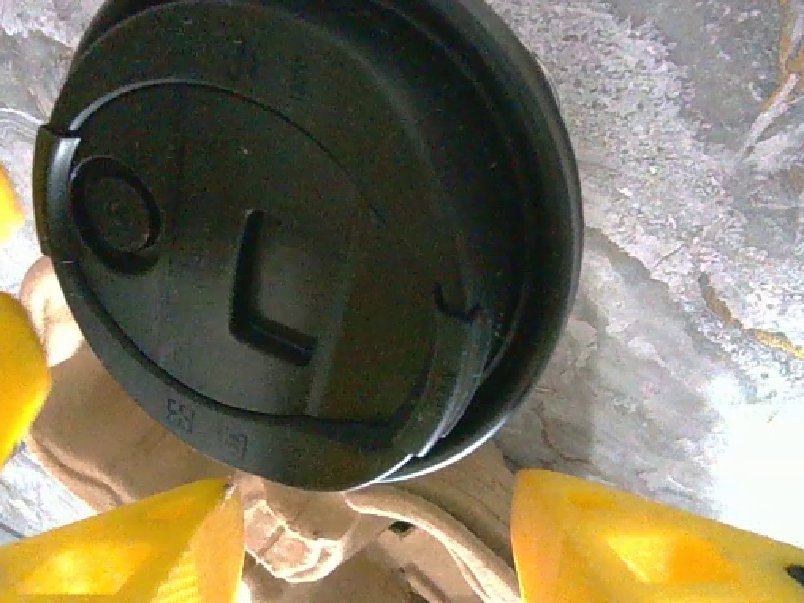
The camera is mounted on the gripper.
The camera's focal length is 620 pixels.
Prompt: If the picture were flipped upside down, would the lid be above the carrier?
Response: No

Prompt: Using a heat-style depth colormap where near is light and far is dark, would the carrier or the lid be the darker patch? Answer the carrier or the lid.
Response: The carrier

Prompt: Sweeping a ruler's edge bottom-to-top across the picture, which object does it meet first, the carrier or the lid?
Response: The carrier

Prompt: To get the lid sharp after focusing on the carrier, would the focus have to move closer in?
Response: Yes

